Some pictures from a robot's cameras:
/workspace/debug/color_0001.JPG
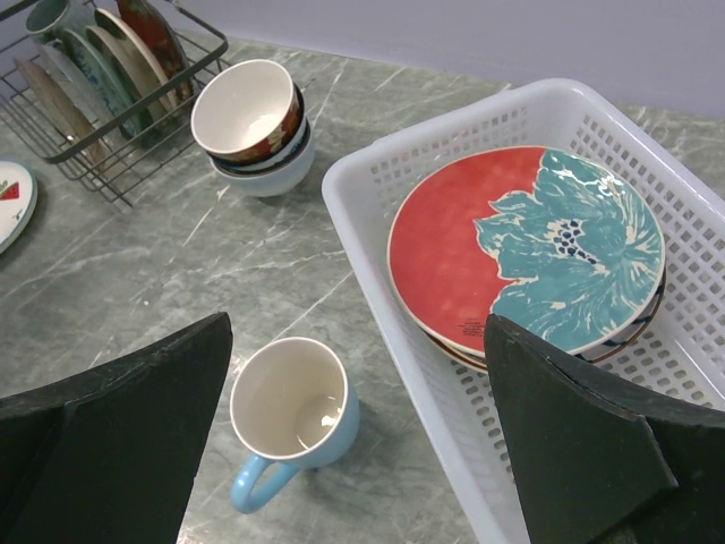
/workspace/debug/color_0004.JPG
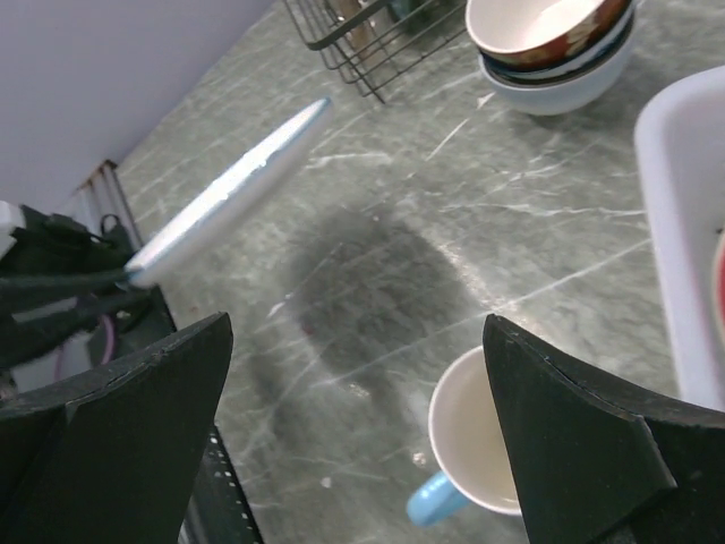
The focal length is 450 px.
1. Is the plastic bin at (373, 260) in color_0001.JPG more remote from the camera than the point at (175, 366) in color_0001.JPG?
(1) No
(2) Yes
2
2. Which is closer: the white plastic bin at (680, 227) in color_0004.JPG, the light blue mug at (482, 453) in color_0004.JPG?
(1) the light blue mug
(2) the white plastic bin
2
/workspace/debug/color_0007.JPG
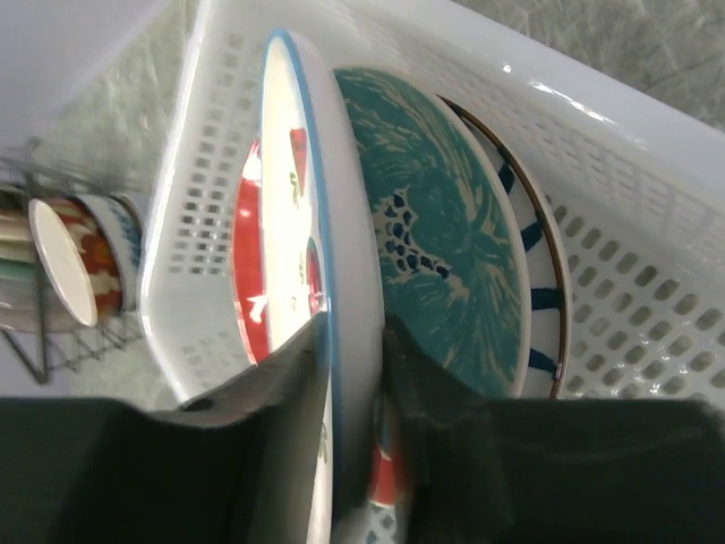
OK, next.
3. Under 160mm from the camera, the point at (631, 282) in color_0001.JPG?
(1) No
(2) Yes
1
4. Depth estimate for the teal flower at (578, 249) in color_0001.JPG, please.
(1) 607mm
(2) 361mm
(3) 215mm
2
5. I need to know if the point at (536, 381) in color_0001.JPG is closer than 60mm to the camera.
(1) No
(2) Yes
1
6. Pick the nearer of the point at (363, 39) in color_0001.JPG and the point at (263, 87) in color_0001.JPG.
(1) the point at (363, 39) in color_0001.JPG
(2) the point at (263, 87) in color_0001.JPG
2
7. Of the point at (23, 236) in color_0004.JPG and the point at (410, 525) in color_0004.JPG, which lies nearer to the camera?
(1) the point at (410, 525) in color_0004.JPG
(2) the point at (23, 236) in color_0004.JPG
1
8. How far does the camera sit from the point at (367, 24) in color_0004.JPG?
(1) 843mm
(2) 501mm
2
